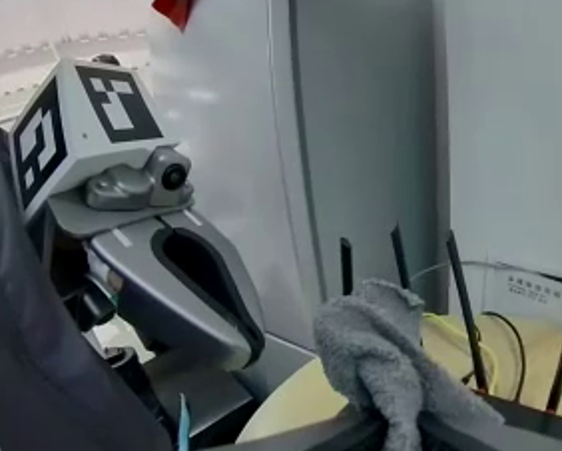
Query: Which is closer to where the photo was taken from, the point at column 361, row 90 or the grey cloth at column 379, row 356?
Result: The grey cloth at column 379, row 356
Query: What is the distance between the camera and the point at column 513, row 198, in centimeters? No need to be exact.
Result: Approx. 42 cm
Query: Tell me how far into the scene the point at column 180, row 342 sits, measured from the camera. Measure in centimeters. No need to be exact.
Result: Approx. 16 cm
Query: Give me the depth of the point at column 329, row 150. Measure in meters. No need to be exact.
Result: Approx. 0.51 m
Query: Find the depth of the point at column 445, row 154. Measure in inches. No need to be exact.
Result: Approx. 30 in
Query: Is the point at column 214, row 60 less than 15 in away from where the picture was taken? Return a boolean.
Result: False
